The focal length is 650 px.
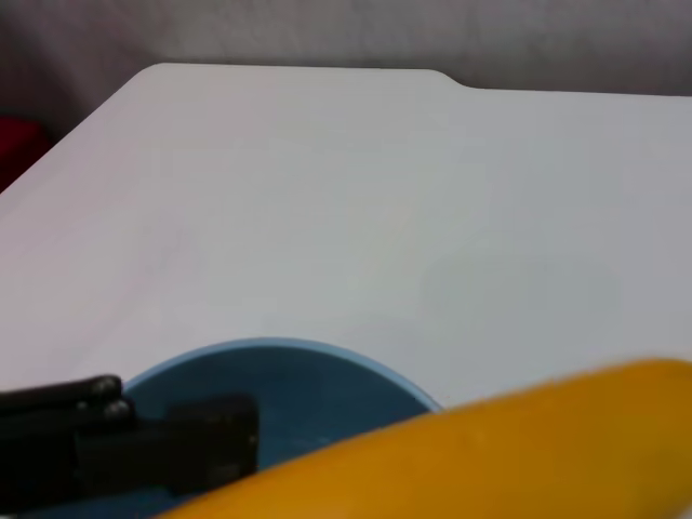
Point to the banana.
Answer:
[487,455]

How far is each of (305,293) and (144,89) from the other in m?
0.402

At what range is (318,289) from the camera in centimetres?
41.3

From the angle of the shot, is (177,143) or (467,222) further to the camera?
(177,143)

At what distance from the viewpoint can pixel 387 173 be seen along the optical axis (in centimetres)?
47.9

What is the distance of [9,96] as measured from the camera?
94.6 cm

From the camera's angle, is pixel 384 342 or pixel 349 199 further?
pixel 349 199

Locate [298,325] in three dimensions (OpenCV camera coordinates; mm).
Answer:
(-33, 39, 393)

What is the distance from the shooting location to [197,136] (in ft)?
1.952

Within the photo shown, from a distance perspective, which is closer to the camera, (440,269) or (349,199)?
(440,269)

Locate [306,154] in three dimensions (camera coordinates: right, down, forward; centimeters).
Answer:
(-3.8, -8.6, 52.6)

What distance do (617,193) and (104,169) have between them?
1.417ft

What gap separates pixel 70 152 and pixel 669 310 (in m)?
0.540

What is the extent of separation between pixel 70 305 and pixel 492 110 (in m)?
0.336

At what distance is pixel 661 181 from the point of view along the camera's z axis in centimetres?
39.4

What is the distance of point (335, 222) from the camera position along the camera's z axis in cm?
45.6

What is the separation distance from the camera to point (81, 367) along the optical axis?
16.31 inches

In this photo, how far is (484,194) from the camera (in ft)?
1.418
